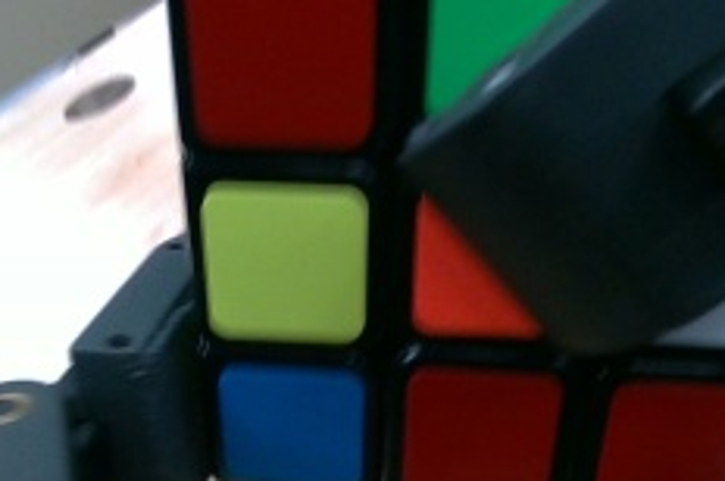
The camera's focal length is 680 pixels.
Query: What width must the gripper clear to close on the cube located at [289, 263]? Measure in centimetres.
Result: 1.8 centimeters
